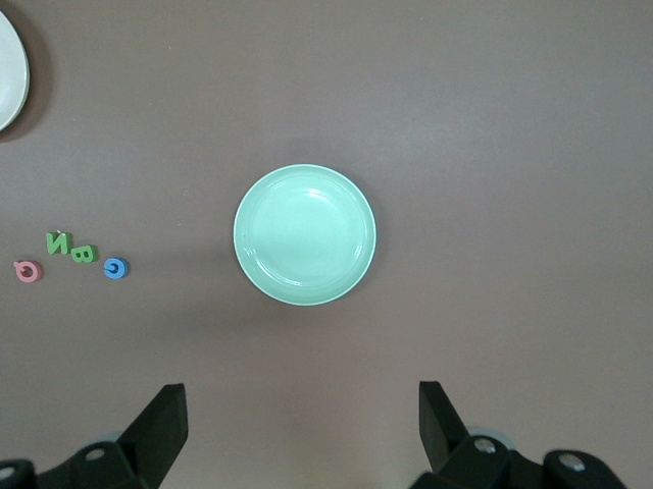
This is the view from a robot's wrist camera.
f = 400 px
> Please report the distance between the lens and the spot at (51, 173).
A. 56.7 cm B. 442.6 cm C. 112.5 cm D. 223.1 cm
A. 56.7 cm
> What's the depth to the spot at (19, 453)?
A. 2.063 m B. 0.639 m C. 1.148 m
B. 0.639 m
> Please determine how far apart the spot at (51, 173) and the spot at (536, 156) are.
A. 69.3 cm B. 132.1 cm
A. 69.3 cm
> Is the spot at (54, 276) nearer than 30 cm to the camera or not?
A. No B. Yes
A. No
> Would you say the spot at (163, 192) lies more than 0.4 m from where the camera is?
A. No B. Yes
B. Yes
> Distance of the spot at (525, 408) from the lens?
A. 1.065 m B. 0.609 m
B. 0.609 m
